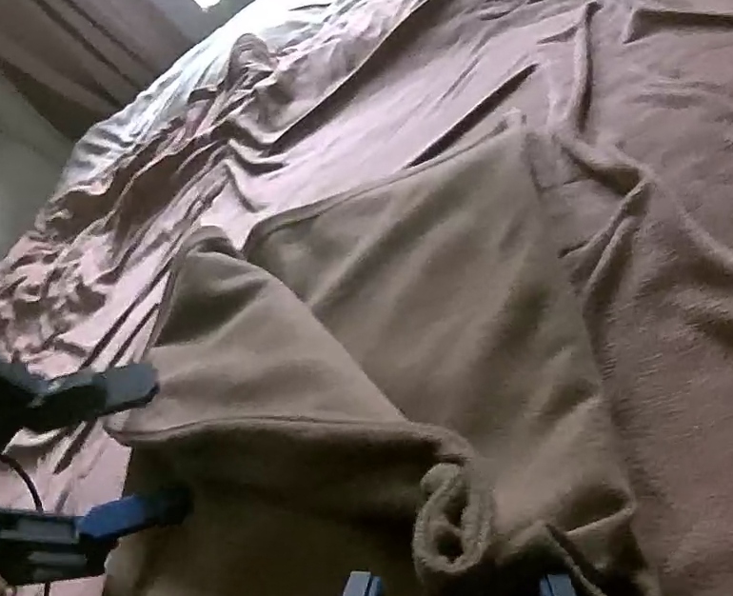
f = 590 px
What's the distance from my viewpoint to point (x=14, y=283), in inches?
About 38.3 inches.
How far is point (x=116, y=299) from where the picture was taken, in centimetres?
About 67.7 centimetres.
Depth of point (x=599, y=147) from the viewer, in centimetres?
About 26.2 centimetres.
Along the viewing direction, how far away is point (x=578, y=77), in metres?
About 0.331 metres.
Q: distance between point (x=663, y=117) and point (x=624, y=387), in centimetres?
About 15.9 centimetres.
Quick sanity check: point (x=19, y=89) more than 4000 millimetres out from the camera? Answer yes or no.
No.
